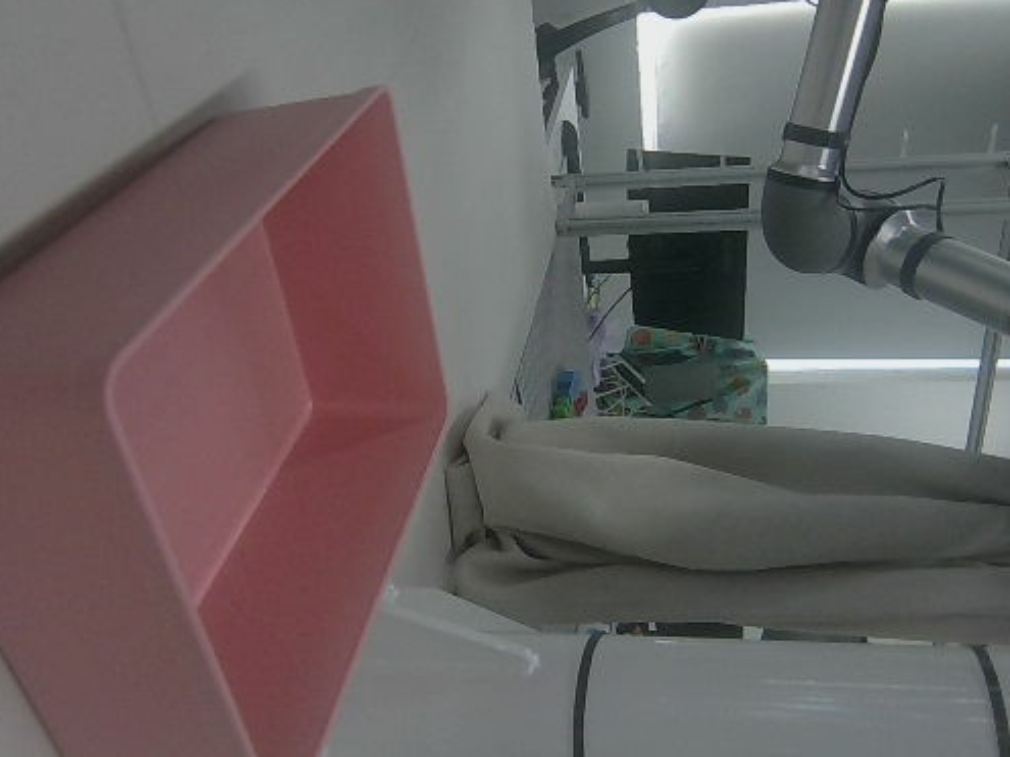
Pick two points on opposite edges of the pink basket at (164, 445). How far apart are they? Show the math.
Actual span ≈ 25.3 cm
Edges: (100, 208), (356, 654)
Apparent span = sqrt((356 - 100)^2 + (654 - 208)^2) = 514 px
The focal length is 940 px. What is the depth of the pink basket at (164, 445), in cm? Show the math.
Depth = focal length * actual span / apparent span = 940 * 25.3 / 514 = 46.3 cm
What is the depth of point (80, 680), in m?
0.376
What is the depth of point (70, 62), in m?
0.433
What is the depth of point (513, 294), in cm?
141.6
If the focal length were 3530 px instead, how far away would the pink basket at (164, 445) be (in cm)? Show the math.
Depth = focal length * actual span / apparent span = 3530 * 25.3 / 514 = 173.8 cm
